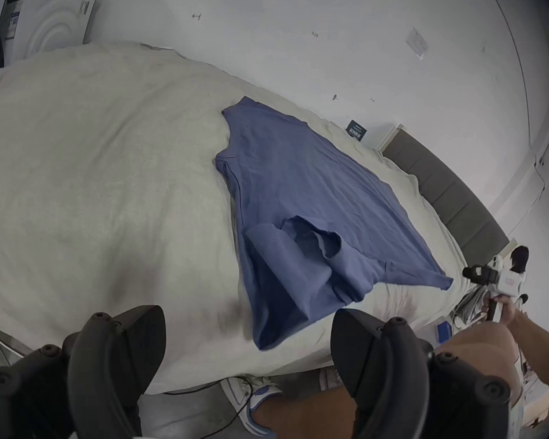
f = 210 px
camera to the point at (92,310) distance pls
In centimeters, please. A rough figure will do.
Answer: Somewhere near 10 centimeters.
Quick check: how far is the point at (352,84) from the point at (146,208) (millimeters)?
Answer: Best guess: 1478 millimeters.
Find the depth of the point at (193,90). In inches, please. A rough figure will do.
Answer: 16 inches from the camera.
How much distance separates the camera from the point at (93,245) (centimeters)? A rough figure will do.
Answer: Its depth is about 11 centimeters.
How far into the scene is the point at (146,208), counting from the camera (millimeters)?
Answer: Depth: 157 millimeters.
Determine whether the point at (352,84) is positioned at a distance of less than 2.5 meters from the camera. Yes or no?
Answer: Yes
